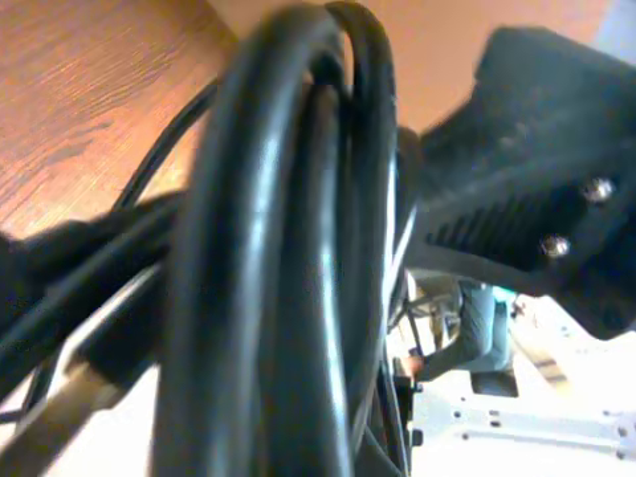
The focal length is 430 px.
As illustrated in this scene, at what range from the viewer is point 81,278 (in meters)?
0.076

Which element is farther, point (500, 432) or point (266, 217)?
point (500, 432)

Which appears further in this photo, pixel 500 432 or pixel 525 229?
pixel 500 432

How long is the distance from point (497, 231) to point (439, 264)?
0.017m

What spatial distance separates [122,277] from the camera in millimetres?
78

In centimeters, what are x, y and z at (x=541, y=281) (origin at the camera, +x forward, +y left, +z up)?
(13.3, -6.8, -1.3)

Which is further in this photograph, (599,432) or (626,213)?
(599,432)

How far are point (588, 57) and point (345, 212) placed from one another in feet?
0.307

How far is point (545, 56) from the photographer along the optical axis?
0.410 feet

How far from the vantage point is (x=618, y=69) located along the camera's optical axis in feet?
0.381

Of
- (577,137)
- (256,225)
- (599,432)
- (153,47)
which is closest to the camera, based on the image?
(256,225)

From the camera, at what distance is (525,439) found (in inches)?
13.98

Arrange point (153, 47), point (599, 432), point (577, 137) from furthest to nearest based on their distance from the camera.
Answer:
point (153, 47) > point (599, 432) > point (577, 137)

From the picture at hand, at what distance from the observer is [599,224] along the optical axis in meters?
0.118

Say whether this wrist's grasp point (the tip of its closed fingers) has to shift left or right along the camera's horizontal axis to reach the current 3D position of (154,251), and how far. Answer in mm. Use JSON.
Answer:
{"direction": "left", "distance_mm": 27}

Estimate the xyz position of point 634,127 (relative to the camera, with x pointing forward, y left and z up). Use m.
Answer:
(0.103, -0.075, 0.026)

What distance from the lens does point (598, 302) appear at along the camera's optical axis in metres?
0.135

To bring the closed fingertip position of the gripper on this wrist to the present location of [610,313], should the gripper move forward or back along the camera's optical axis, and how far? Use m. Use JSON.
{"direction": "forward", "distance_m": 0.037}

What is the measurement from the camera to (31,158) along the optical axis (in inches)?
14.25

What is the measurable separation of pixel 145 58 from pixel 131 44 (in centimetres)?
2.1

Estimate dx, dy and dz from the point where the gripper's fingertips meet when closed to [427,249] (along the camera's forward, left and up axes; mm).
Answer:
(20, -33, 31)

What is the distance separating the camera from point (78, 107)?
42.0 centimetres

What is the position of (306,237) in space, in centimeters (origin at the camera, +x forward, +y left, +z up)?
(7.4, 0.2, 0.0)

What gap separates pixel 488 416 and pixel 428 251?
0.316m

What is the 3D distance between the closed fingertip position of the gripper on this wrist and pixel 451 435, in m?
0.323

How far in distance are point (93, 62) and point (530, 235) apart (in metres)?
0.489

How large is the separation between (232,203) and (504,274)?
97 mm
